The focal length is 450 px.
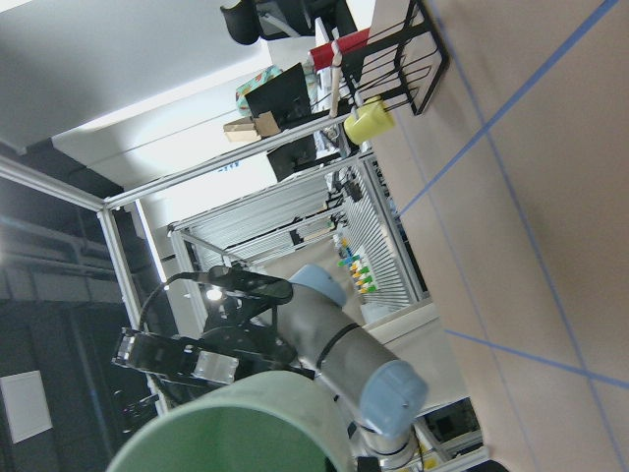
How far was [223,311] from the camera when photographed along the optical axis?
49.3cm

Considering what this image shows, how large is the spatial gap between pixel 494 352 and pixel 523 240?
33.2 cm

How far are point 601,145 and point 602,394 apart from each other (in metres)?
0.358

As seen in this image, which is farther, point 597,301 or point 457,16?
point 457,16

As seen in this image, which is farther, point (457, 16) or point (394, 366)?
point (457, 16)

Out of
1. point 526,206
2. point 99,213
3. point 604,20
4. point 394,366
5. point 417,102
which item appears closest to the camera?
point 604,20

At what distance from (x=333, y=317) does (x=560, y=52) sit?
1.336 ft

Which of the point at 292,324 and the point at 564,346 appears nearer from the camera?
the point at 292,324

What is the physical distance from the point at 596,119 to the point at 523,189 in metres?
0.196

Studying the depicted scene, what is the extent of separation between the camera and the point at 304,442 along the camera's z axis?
21.7 centimetres

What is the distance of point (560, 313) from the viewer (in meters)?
0.649

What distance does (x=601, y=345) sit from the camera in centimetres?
57.7

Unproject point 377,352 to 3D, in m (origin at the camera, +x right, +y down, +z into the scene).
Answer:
(0.079, 0.147, 0.566)

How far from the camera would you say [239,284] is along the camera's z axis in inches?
19.51

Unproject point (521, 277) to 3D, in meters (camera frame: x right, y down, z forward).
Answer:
(0.332, 0.070, 0.727)

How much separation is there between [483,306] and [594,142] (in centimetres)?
50.2

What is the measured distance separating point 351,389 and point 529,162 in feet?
1.229

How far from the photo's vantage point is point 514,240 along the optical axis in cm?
71.1

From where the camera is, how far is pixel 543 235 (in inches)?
24.62

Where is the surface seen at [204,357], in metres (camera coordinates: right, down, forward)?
(-0.104, 0.116, 0.429)

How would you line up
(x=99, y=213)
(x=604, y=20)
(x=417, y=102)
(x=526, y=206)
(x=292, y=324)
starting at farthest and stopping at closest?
(x=99, y=213), (x=417, y=102), (x=526, y=206), (x=292, y=324), (x=604, y=20)

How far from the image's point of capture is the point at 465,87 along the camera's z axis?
2.327 feet

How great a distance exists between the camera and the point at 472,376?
105.8 cm
